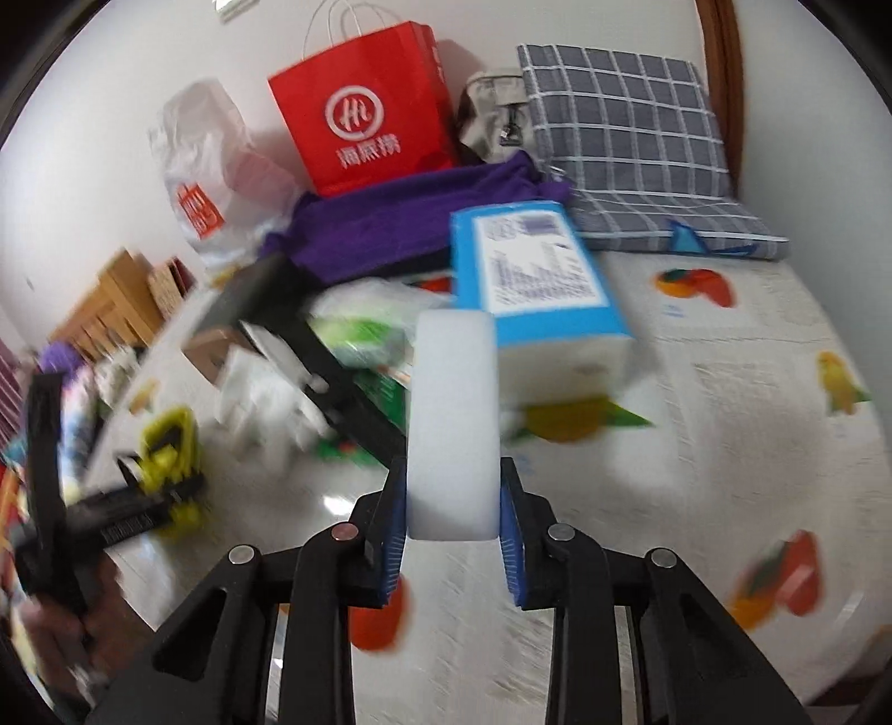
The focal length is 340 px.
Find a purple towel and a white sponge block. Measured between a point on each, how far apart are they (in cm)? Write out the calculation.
Purple towel: pixel (357, 232), depth ≈ 41.1 cm
White sponge block: pixel (453, 406), depth ≈ 11.0 cm
Offset across the image ≈ 23.7 cm
Depth offset = 41.1 − 11.0 = 30.1 cm
Distance = √(offset across the image² + depth offset²) = √(23.7² + 30.1²) = 38.3 cm
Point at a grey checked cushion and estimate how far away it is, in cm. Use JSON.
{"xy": [627, 124], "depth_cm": 29.0}
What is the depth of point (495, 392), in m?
0.115
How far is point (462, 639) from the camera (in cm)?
12.8
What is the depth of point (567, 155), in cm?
32.4
